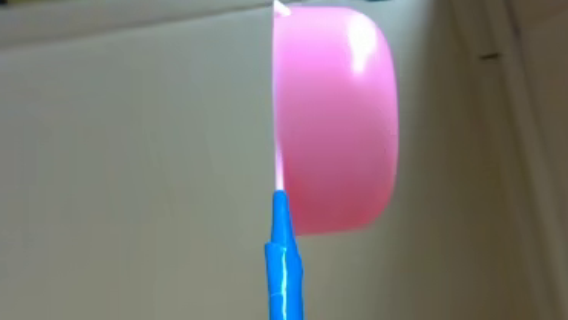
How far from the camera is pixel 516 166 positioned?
53.6 centimetres

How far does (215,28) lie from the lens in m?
0.47

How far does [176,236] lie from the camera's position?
0.43m

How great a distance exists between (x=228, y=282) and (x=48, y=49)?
24.8cm

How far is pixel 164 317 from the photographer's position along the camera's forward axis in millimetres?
420

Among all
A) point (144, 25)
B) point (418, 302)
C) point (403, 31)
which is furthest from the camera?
point (403, 31)

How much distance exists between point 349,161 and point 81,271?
0.34 metres

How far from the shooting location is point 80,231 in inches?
16.14

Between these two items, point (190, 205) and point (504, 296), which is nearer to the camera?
point (190, 205)

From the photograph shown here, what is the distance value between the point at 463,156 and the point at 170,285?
323 millimetres

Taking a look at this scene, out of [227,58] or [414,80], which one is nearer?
[227,58]

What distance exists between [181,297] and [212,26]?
0.804 feet

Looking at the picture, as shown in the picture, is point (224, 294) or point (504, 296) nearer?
point (224, 294)

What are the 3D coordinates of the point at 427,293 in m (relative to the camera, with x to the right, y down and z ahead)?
(0.148, 0.137, 0.497)

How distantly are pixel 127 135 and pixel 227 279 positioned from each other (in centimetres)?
15.2

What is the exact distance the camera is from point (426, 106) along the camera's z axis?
1.700 ft

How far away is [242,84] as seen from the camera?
1.531ft

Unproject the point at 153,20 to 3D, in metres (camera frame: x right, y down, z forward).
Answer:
(-0.115, -0.123, 0.457)

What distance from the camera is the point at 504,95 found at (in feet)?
1.78

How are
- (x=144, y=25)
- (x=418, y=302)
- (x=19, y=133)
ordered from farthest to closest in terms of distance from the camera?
(x=418, y=302), (x=144, y=25), (x=19, y=133)

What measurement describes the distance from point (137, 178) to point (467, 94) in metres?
0.35

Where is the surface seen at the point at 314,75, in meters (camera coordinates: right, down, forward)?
(0.008, -0.022, 0.134)

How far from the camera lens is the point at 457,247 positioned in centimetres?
51.0
